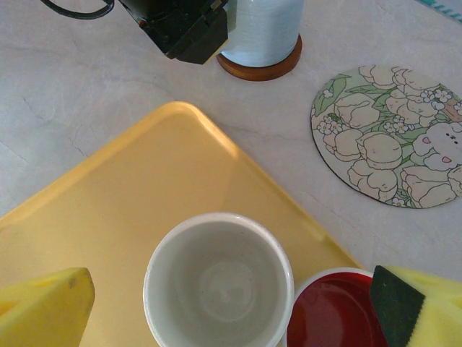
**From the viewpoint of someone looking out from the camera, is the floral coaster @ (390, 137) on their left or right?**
right

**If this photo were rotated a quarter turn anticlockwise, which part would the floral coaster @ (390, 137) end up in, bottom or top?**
top

